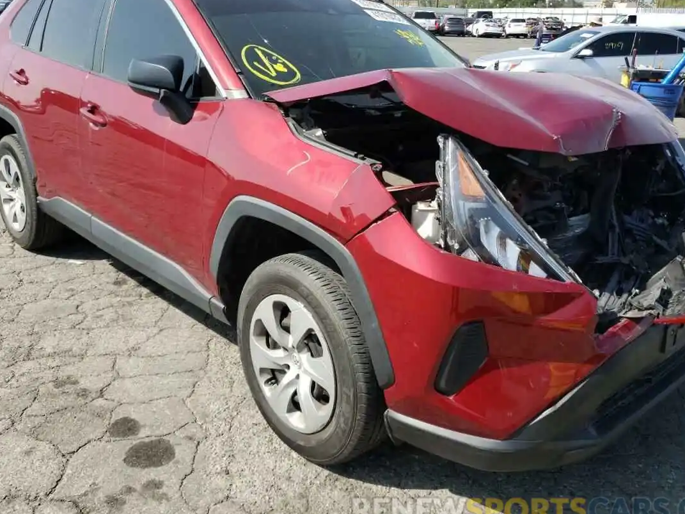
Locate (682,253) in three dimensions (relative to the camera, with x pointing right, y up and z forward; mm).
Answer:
(1420, 16, 2688)

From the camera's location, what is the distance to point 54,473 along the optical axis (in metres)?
2.54

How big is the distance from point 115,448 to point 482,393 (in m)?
1.54

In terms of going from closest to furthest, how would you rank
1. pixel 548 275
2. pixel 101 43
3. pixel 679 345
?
pixel 548 275
pixel 679 345
pixel 101 43

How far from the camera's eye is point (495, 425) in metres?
2.04

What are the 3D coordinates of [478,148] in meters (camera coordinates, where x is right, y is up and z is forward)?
(0.54, 0.43, 2.59)

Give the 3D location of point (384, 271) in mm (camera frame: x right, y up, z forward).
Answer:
(132, -46, 2073)

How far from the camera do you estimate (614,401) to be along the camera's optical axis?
2.28 m

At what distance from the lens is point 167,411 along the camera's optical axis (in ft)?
9.64

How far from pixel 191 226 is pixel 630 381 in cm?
188

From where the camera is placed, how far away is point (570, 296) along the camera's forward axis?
199 cm

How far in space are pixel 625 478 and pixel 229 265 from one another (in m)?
1.82

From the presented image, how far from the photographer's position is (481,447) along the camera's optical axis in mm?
2064

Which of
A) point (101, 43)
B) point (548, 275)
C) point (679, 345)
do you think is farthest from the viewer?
point (101, 43)

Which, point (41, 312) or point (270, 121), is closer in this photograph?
point (270, 121)

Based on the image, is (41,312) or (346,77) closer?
(346,77)

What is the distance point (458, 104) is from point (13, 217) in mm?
3691

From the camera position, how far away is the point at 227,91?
279 centimetres

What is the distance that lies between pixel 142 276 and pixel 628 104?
3.08 m

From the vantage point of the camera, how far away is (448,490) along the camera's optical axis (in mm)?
2505

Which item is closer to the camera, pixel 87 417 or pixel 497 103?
pixel 497 103

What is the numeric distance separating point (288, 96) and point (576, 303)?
1353 millimetres

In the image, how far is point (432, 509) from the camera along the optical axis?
2413 millimetres
